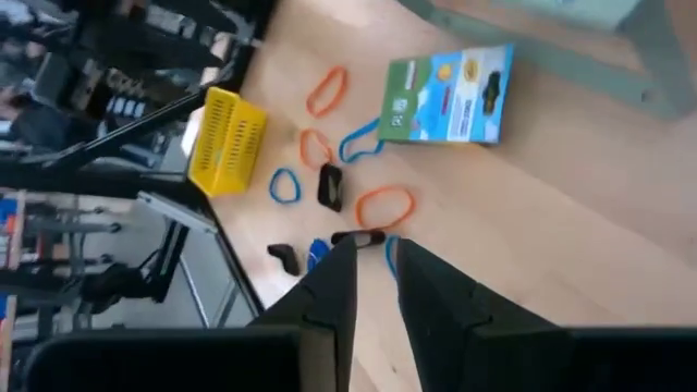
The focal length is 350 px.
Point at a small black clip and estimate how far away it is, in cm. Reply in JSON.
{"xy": [330, 191], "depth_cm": 39.1}
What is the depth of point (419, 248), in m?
0.096
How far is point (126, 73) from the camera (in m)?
0.259
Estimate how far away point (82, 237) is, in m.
4.368
